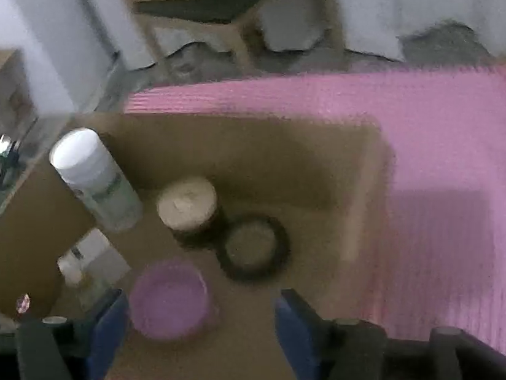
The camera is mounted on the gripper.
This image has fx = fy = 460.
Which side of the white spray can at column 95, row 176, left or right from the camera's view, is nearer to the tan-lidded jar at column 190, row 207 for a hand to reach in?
right
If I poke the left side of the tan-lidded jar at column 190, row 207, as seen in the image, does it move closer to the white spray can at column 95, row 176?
no
